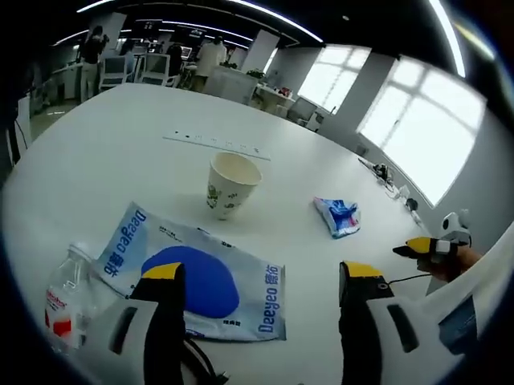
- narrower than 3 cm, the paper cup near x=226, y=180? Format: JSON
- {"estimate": false}
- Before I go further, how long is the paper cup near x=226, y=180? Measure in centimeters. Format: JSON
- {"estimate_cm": 8.9}
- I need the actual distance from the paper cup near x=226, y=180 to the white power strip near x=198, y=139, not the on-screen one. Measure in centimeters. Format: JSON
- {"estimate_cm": 25.7}
